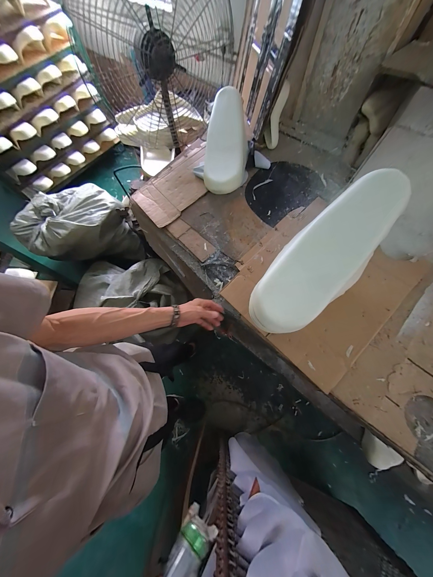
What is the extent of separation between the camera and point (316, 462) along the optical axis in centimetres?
115.6

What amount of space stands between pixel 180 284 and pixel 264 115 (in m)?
1.016

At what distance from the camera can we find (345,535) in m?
0.769

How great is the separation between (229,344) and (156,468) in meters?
0.983

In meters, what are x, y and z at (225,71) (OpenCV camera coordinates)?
(0.057, -1.363, 1.229)

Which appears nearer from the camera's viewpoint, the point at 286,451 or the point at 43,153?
the point at 286,451

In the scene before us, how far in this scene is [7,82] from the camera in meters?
1.410

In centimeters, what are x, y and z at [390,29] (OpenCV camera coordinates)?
(54.1, -80.8, 61.1)

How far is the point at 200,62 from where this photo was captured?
3.569 feet

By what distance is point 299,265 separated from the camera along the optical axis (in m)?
0.505

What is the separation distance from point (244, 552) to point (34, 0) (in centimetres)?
309.2

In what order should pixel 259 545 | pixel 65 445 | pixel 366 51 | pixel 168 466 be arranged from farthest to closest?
pixel 168 466 → pixel 366 51 → pixel 259 545 → pixel 65 445

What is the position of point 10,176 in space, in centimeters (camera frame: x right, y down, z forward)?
(-177.7, -96.8, 169.4)

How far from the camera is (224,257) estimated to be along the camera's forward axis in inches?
31.82

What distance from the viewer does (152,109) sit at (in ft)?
3.205

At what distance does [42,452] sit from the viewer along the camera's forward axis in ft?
0.699

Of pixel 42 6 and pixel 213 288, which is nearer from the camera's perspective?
pixel 213 288

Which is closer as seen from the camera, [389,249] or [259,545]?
[259,545]

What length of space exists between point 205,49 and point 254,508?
6.194 feet

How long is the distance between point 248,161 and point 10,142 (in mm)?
1893

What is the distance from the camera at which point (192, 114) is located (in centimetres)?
119.1

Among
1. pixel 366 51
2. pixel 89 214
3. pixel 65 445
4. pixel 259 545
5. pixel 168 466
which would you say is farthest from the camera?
pixel 89 214

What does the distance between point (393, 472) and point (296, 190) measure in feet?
5.019
